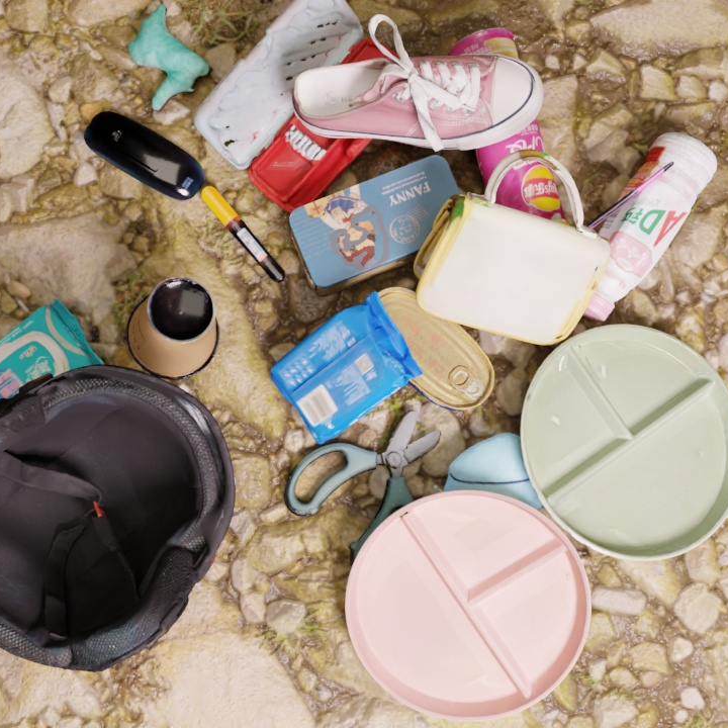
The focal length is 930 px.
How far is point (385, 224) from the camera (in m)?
0.90
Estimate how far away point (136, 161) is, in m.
0.94
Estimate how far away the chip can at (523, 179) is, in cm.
93.3
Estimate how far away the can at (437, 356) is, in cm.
92.0
